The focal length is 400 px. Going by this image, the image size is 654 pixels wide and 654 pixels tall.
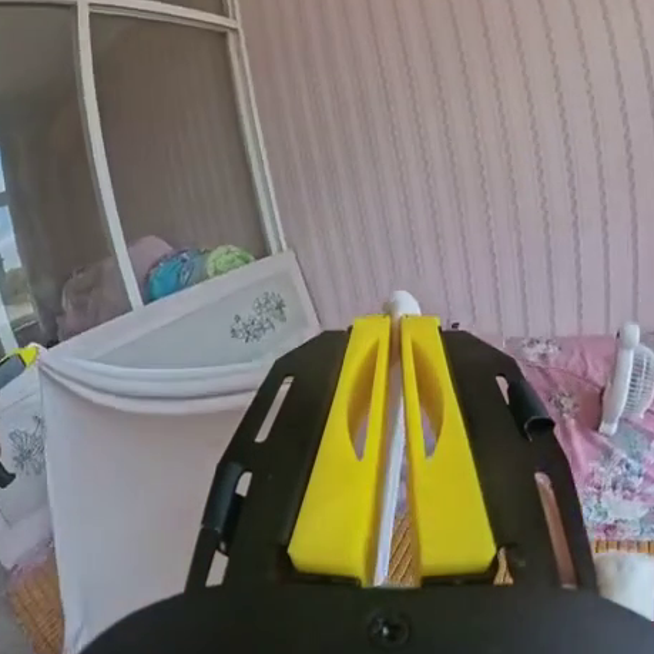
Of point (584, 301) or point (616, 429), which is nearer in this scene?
point (616, 429)

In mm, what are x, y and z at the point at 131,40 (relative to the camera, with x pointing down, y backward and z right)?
(-1330, -1518, -990)

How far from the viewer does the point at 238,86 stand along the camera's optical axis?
1.993 m

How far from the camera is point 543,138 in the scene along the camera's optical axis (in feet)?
4.615

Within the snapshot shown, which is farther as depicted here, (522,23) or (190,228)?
(190,228)

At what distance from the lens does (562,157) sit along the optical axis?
1.395 meters

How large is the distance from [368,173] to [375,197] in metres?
0.127

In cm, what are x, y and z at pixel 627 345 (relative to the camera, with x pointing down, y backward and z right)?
(6.2, -95.6, 87.6)

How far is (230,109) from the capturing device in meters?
2.014

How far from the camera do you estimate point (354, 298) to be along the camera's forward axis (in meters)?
2.217

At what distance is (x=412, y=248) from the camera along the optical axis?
6.306 feet

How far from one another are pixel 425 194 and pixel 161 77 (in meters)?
1.442

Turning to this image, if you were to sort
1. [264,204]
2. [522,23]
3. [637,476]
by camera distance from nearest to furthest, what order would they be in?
1. [637,476]
2. [522,23]
3. [264,204]

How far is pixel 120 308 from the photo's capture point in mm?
1604

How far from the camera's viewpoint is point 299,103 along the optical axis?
6.328 feet

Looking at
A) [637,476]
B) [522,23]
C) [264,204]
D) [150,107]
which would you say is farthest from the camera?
[264,204]

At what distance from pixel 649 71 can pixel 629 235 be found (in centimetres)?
71.5

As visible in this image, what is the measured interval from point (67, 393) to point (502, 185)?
1939 millimetres

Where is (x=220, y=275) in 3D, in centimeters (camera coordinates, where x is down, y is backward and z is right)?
(-25.1, -197.2, -53.9)

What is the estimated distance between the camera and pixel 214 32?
6.068ft

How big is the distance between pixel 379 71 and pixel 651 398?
1.773m

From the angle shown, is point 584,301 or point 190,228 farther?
point 190,228

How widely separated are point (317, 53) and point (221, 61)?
0.565m
